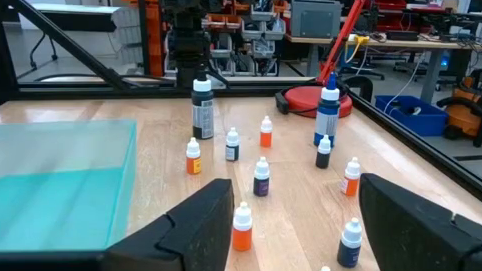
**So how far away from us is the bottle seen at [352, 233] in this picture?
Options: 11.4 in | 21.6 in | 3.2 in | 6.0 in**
11.4 in

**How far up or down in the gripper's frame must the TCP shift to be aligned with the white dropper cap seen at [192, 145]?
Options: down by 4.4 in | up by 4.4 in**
down by 4.4 in

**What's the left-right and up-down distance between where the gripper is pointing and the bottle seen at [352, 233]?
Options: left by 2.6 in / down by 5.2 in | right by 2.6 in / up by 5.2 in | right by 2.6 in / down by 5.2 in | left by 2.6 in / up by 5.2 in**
right by 2.6 in / down by 5.2 in

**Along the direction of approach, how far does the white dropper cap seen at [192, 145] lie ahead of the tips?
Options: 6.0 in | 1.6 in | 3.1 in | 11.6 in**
11.6 in

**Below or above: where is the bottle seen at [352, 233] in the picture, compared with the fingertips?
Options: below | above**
below

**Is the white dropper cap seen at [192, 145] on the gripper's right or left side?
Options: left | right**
left

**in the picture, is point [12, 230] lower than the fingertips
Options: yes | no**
yes

